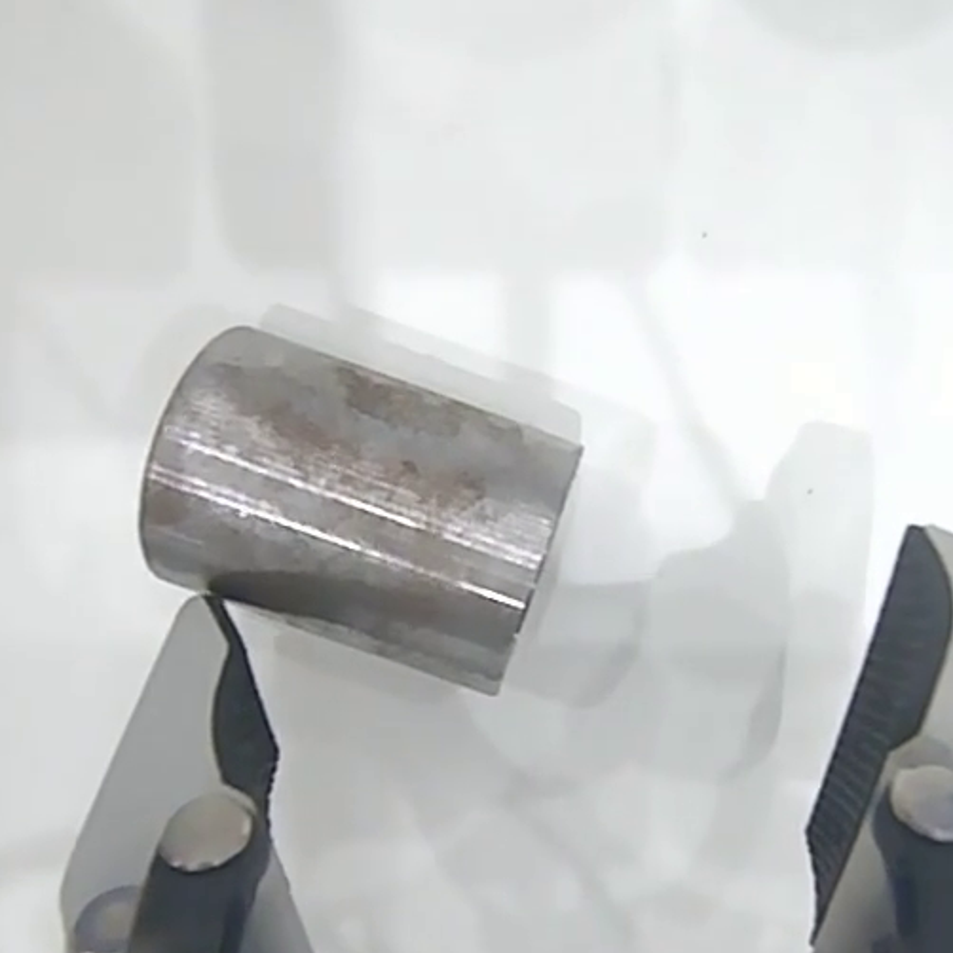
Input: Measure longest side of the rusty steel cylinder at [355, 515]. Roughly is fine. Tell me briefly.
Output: That's around 2 in.
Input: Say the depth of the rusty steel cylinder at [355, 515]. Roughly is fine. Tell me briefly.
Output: I'd estimate 5 in.
